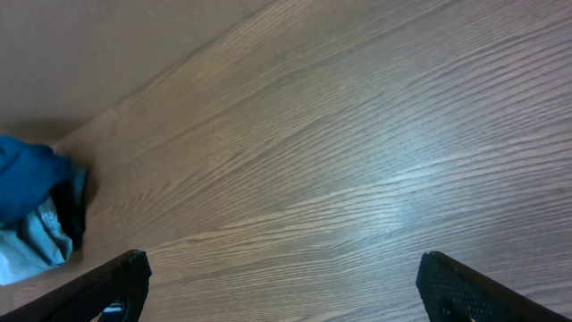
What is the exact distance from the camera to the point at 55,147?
0.839 meters

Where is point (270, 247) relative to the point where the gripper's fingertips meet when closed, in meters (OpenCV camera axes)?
(-0.021, 0.109, 0.380)

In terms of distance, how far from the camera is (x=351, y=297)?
0.405 metres

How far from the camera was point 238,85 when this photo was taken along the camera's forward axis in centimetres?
55.6

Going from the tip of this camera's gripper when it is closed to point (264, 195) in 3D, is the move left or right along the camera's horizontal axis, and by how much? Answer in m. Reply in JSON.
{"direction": "left", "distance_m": 0.031}

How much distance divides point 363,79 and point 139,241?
55.1 centimetres

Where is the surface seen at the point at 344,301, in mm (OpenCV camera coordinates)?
(87, 202, 409)

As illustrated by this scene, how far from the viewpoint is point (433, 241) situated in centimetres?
36.9

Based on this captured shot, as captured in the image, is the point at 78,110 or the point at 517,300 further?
the point at 78,110

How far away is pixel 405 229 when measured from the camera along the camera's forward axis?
1.268 feet

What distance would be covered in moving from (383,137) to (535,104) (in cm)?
17.6

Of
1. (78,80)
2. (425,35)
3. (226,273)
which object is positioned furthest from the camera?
(78,80)

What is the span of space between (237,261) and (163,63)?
45.3 centimetres

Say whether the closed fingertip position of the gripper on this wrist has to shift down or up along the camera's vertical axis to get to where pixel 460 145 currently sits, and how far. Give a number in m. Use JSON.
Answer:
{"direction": "up", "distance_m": 0.053}

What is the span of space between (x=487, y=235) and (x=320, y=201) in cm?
21.6

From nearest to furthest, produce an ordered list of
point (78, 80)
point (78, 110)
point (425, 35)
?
1. point (425, 35)
2. point (78, 80)
3. point (78, 110)

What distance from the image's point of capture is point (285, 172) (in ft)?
1.580

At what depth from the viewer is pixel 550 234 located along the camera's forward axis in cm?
31.9

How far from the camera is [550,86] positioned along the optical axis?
0.337 m

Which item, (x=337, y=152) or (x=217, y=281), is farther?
(x=217, y=281)

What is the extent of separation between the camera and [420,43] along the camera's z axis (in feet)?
1.352

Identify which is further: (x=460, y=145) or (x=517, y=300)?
(x=460, y=145)

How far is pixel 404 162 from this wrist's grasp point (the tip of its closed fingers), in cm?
34.9

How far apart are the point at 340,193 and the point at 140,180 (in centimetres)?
45.4

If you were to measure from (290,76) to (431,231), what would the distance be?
1.068 ft

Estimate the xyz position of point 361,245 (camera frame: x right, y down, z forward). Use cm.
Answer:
(11.1, 12.2, 41.0)

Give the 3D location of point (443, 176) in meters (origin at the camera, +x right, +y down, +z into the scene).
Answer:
(0.209, 0.022, 0.375)
